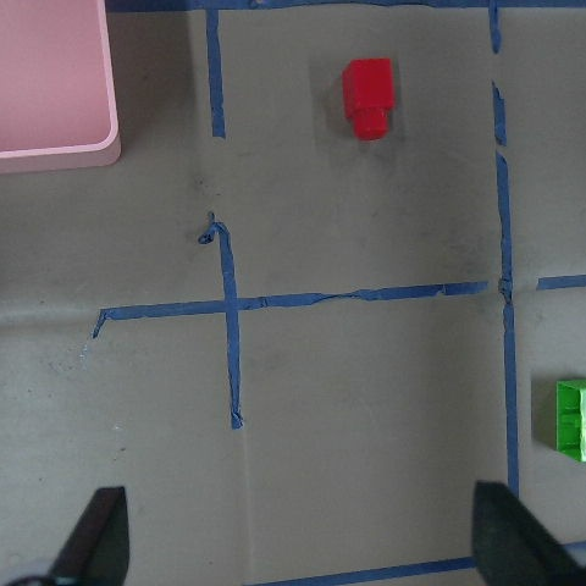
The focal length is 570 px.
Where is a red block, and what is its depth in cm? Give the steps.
Location: (368, 99)
Edge pixels: (366, 59), (372, 140)
Size in the image = √((372 − 366)² + (140 − 59)²) = 81 px
Physical size ≈ 6.0 cm
Depth = focal length × physical size ÷ size in the image = 570 × 6.0 ÷ 81 = 42.2 cm
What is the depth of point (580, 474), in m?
0.506
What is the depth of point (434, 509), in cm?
49.1
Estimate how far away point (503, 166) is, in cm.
48.3
